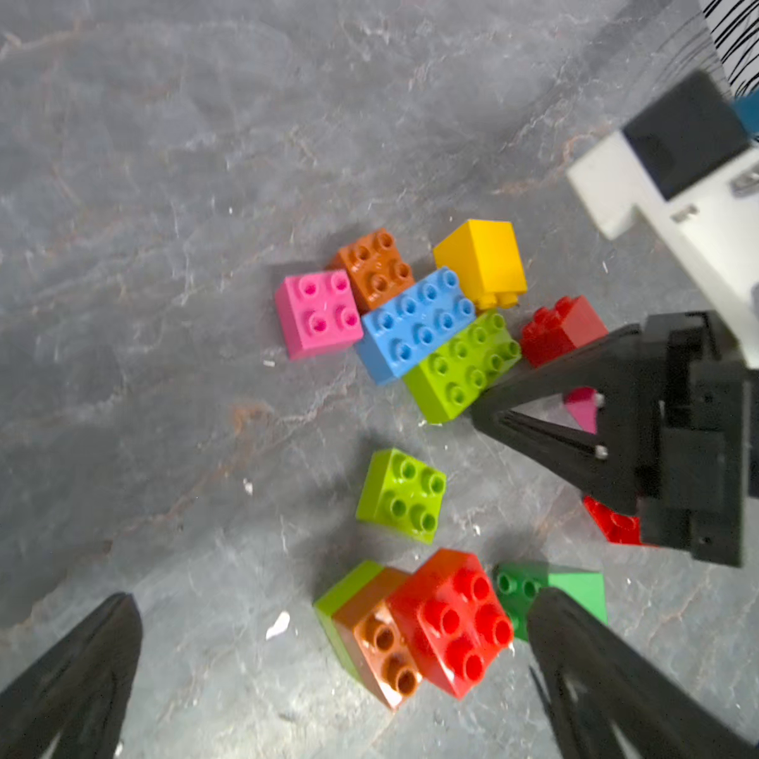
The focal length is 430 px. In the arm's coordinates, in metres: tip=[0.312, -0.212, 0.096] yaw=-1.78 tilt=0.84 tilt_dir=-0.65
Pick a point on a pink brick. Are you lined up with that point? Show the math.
Pink brick: pixel (580, 409)
Going straight down, the gripper lands at: (236, 571)
Error right in the picture ≈ 0.207 m
Error up in the picture ≈ 0.079 m
Picture right, in the arm's axes = (cos(yaw), sin(yaw)) = (cos(-1.78), sin(-1.78)) = (-0.208, -0.978)
Picture up, in the arm's axes = (-sin(yaw), cos(yaw)) = (0.978, -0.208)
Move = error right × picture right + error up × picture up = 0.207 × (-0.208, -0.978) + 0.079 × (0.978, -0.208) = (0.034, -0.219) m
Target = tip + move = (0.312, -0.212) + (0.034, -0.219) = (0.346, -0.431) m
Length of the move = √(0.034² + (-0.219)²) = 0.222 m
Lined up (within 0.02 m)? 0.222 ≥ 0.02, so no
